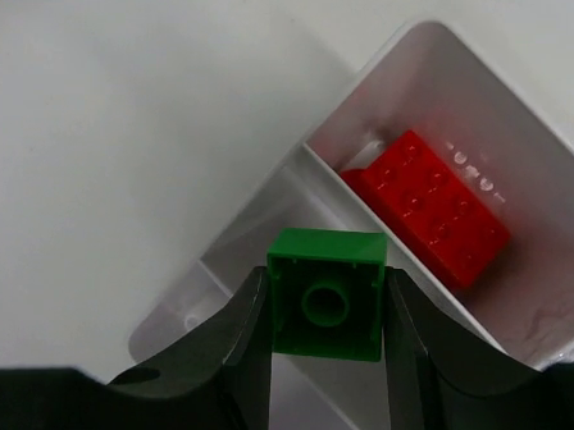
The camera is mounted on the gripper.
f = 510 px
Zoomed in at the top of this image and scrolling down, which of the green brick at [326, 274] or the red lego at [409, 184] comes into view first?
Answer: the red lego
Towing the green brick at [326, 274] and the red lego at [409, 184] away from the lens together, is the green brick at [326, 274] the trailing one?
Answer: yes
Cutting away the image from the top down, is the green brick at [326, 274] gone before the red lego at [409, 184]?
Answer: no
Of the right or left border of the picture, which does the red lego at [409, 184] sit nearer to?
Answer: right
